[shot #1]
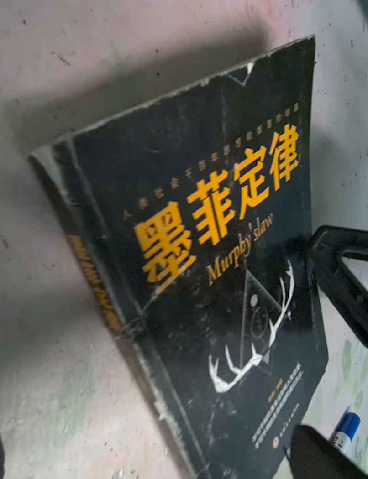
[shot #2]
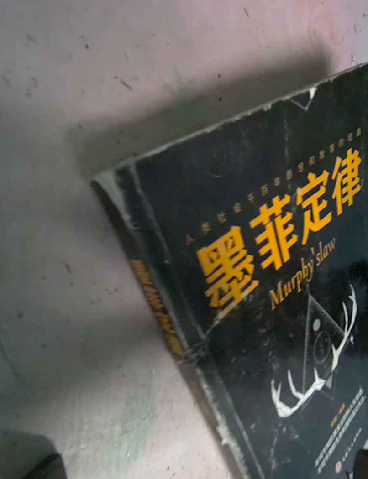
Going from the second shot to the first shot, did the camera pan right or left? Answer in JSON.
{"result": "right"}
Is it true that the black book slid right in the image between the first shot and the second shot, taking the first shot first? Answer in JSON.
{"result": "yes"}
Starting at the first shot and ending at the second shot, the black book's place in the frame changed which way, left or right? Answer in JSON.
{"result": "right"}
